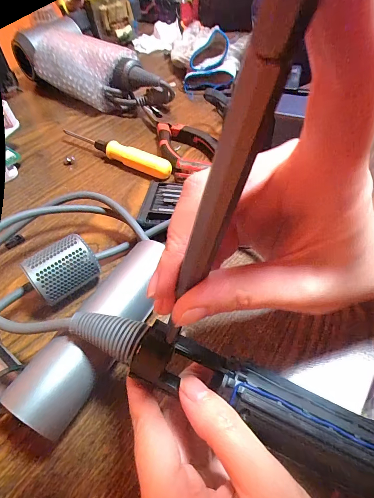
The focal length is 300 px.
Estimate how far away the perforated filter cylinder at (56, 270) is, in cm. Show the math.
Opposite edges: (32, 286), (91, 249)
Real size ≈ 5.1 cm
Size in the image = √((91 − 32)² + (286 − 249)²) = 70 px
Depth = focal length × real size / size in the image = 300 × 5.1 / 70 = 21.9 cm
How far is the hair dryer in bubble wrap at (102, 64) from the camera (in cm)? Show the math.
Opposite edges: (17, 31), (164, 106)
Real size ≈ 24.5 cm
Size in the image = √((164 − 17)² + (106 − 31)²) = 165 px
Depth = focal length × real size / size in the image = 300 × 24.5 / 165 = 44.5 cm
